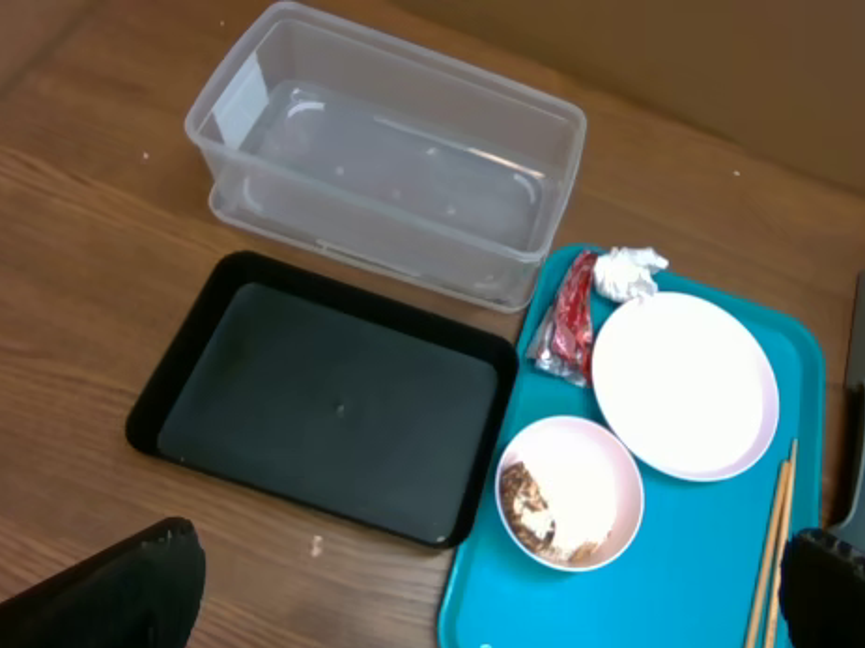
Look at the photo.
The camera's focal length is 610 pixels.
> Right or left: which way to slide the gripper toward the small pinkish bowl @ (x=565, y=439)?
right
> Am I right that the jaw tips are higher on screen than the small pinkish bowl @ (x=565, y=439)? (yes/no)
no
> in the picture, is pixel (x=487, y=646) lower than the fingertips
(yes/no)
yes
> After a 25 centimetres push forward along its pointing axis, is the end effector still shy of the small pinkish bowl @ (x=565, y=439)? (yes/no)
yes
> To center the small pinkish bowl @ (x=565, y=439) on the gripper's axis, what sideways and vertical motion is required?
right by 5.8 centimetres; down by 22.8 centimetres
